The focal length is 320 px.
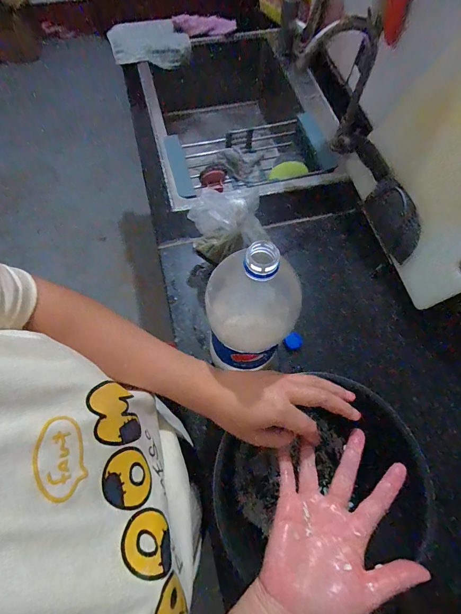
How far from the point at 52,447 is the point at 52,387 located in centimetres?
3.7

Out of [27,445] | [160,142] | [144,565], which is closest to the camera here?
[27,445]

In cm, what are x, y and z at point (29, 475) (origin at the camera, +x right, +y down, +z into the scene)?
(-11.5, 9.6, 18.1)

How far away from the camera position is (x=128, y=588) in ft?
0.62

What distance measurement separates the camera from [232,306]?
41.4 cm

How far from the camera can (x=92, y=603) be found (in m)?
0.17

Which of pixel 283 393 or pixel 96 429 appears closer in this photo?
pixel 96 429

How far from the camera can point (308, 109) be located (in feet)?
2.71

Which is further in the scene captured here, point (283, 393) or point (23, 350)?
point (283, 393)

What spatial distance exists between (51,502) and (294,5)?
118.6 centimetres

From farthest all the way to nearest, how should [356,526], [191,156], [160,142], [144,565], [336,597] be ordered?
[191,156] > [160,142] > [356,526] > [336,597] > [144,565]

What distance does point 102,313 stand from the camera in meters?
0.32

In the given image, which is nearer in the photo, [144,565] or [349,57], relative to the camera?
[144,565]

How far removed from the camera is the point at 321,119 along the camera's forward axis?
0.84 metres

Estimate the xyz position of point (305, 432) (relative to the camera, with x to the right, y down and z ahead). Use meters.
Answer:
(0.077, 0.129, 0.325)

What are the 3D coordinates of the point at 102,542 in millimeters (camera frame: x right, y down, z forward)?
(-79, 146, 196)

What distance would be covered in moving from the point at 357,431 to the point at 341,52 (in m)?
0.84

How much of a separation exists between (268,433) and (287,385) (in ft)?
0.18

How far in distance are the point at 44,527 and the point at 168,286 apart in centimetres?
46.8

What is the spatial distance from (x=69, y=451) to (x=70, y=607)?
7.7cm

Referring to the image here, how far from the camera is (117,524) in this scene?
0.691 feet

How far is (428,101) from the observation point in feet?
1.75

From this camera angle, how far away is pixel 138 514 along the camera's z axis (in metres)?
0.23
